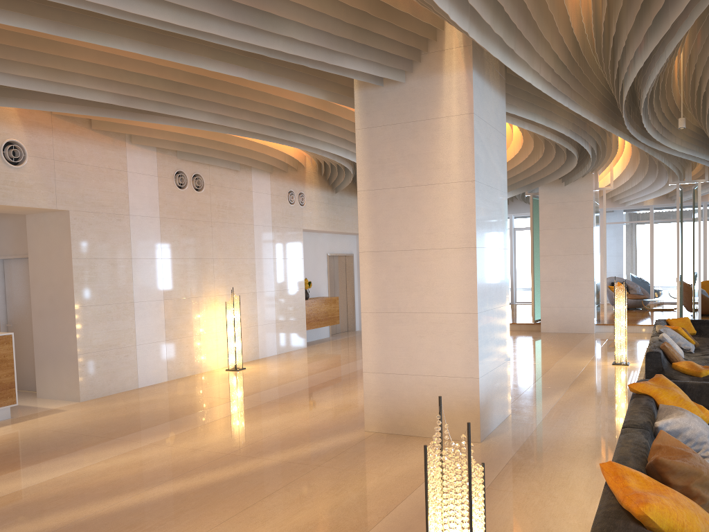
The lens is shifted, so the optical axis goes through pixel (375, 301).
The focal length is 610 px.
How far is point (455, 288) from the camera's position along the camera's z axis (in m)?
5.92

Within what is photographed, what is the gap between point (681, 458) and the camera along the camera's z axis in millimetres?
3360

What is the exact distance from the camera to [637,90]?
741 centimetres

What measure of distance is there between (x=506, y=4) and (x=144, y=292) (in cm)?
684

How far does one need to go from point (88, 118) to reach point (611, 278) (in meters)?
15.8

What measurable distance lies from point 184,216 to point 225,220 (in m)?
1.03

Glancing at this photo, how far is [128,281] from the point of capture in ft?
29.9

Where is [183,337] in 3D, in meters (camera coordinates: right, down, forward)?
(-3.17, 0.60, 10.15)

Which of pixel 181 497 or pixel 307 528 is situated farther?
pixel 181 497

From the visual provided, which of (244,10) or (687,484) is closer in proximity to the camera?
(687,484)

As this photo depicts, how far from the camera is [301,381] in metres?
9.45

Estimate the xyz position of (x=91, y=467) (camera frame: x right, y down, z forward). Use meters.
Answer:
(-2.55, 1.49, 5.50)

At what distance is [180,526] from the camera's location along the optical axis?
13.6 ft

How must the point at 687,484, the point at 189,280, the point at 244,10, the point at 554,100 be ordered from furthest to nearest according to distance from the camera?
the point at 189,280 > the point at 554,100 > the point at 244,10 > the point at 687,484

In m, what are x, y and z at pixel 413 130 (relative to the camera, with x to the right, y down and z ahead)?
(0.36, -1.67, 6.01)

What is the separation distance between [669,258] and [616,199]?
110 inches

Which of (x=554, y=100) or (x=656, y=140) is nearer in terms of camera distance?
(x=554, y=100)

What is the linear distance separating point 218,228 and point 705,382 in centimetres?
816

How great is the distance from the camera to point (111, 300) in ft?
29.0

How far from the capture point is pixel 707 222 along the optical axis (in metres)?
20.1

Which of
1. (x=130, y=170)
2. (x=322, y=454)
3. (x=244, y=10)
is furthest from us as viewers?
(x=130, y=170)

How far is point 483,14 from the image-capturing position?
4.69 metres

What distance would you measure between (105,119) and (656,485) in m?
8.19
